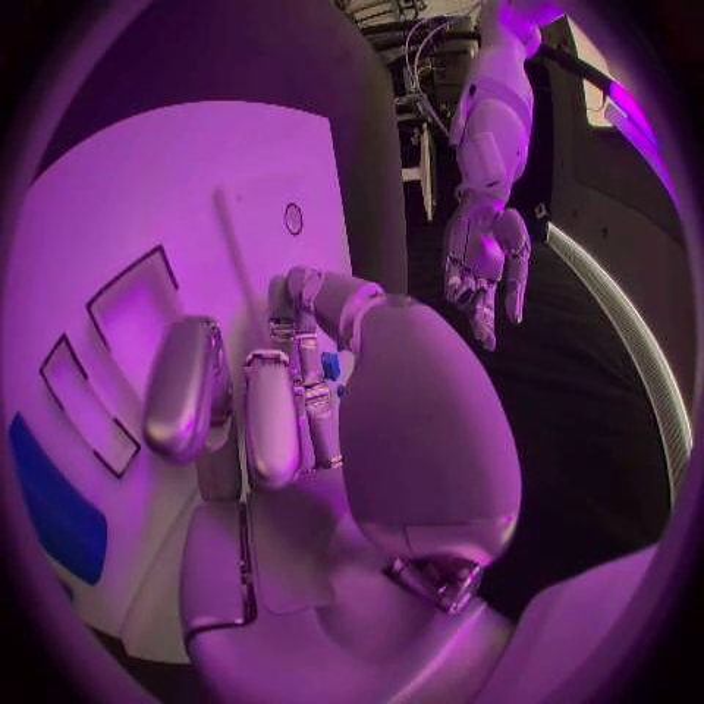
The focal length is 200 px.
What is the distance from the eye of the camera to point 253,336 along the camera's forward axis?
0.13m

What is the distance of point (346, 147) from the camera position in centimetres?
20.7

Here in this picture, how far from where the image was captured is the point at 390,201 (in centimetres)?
39.2

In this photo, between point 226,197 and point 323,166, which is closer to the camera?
point 226,197

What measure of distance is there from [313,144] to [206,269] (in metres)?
0.15

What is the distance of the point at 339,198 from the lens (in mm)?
206

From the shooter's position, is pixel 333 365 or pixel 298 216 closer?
pixel 298 216

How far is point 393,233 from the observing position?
0.43 m

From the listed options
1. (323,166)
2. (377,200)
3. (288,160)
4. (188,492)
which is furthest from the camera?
(377,200)

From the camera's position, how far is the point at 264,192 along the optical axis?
0.12 meters

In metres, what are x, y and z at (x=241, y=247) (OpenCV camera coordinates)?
(-0.067, -0.053, 0.108)

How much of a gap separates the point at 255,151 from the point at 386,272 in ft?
1.09

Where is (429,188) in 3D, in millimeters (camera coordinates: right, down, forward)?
(560, -891, 1098)

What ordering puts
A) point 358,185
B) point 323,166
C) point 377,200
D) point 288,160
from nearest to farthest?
point 288,160 < point 323,166 < point 358,185 < point 377,200

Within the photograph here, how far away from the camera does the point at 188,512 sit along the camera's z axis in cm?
8.7

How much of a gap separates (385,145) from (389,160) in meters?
0.03

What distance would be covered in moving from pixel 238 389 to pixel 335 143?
0.24 metres

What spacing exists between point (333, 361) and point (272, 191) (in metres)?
0.13

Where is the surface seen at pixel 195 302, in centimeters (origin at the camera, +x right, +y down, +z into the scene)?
(-8.4, -2.2, 8.9)

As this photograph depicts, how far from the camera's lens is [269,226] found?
0.12m

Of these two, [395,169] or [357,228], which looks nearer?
[357,228]

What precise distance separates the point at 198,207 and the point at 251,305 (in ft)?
0.20

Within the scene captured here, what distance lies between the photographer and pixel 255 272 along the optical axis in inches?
4.74
